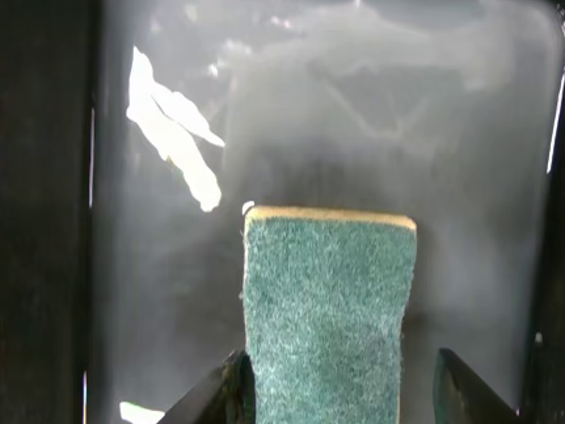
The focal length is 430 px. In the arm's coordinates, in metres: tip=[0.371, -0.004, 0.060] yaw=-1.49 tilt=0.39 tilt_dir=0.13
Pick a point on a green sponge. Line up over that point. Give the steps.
Green sponge: pixel (331, 259)
Going straight down, the gripper lands at: (344, 320)
Offset right in the picture: about -0.004 m
Offset up in the picture: about 0.019 m
Picture right, in the arm's axes = (cos(yaw), sin(yaw)) = (cos(-1.49), sin(-1.49)) = (0.081, -0.997)
Picture up, in the arm's axes = (-sin(yaw), cos(yaw)) = (0.997, 0.081)
Move = offset right * picture right + offset up * picture up = -0.004 * (0.081, -0.997) + 0.019 * (0.997, 0.081) = (0.019, 0.006) m
Target = tip + move = (0.371, -0.004) + (0.019, 0.006) = (0.390, 0.002) m
Distance to move = sqrt(0.019^2 + 0.006^2) = 0.01992 m
Lined up before moving (within 0.02 m)? 0.01992 < 0.02, so yes
